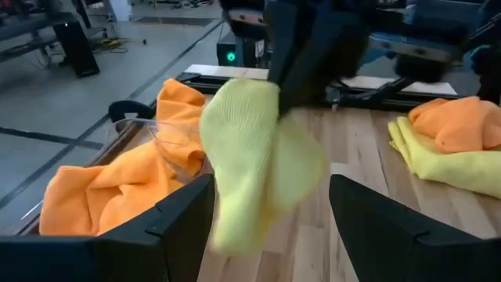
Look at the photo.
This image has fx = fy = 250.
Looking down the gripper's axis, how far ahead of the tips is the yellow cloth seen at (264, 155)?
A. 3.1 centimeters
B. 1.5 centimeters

A. 3.1 centimeters

